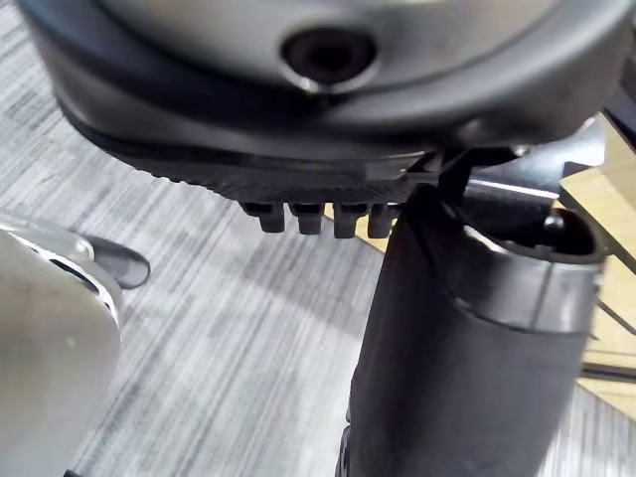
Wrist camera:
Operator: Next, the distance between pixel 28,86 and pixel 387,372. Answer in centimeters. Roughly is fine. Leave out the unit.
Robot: 78
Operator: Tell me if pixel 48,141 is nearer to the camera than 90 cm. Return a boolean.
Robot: true
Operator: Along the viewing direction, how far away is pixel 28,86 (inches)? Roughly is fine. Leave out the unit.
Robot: 20
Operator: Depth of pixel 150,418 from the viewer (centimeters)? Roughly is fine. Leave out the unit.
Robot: 50
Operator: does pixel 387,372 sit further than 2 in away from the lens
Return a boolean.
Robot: true
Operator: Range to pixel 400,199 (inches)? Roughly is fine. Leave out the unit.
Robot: 3
